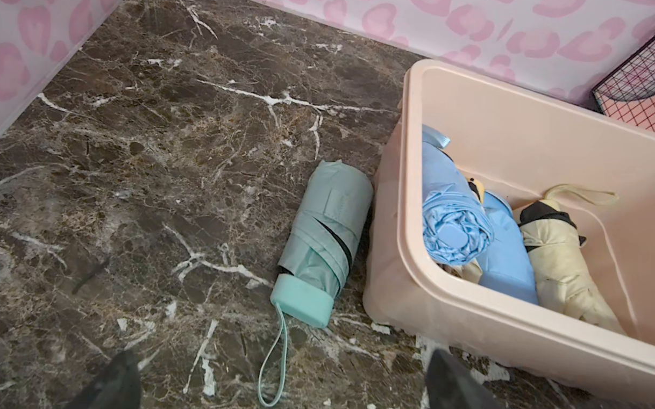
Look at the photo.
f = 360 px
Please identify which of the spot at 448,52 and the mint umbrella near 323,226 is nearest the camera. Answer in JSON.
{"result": "mint umbrella near 323,226"}
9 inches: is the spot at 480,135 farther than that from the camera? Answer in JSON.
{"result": true}
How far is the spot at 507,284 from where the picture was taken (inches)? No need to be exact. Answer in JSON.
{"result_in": 14}
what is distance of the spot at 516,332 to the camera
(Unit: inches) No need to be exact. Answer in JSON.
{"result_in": 10}
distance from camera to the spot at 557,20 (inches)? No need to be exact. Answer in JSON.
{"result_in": 22}
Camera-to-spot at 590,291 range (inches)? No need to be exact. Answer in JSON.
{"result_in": 15}
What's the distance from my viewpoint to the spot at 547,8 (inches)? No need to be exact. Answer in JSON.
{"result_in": 22}
